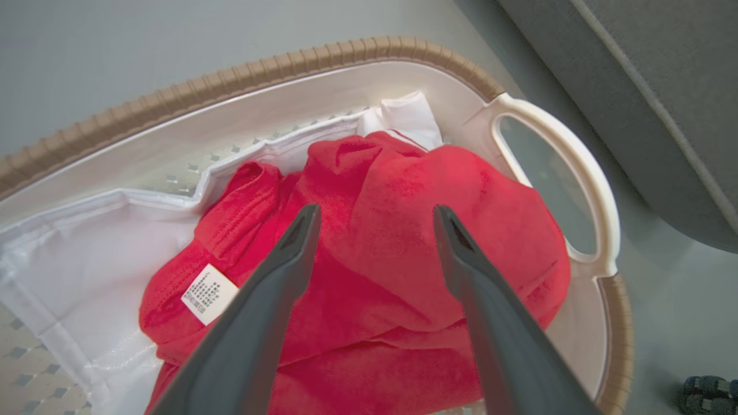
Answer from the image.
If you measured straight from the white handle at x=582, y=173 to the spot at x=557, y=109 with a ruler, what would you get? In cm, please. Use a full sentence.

The direct distance between the white handle at x=582, y=173 and the spot at x=557, y=109 works out to 30.5 cm.

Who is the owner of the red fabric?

The photo cannot show that.

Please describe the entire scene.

A light-coloured plastic basket with a tan ribbed rim and a white handle rests on a grey surface. Inside it lie a crumpled red cloth bearing a small white printed label and a piece of white material. Two dark gripper fingers extend over the basket from the bottom of the view, and a grey object stands at the upper right.

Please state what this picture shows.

The picture shows a gripper positioned above a light-coloured basket that holds red and white fabric.

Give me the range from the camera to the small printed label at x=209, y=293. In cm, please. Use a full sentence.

The camera's distance to the small printed label at x=209, y=293 comes out to 16.9 cm.

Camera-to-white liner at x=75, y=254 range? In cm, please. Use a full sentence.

Measured from the camera, the white liner at x=75, y=254 is 12.8 cm away.

